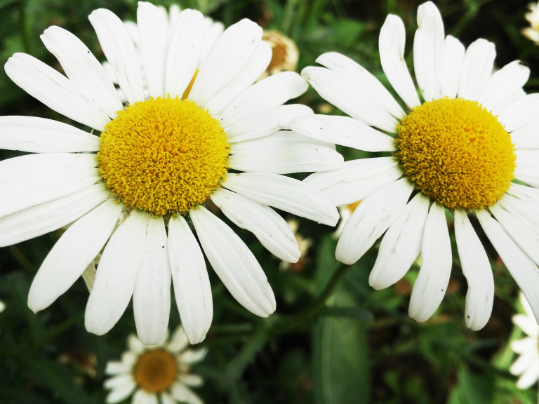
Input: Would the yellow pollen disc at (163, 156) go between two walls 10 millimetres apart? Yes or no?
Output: no
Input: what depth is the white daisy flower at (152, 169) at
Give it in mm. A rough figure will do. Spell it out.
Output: eighty-two millimetres
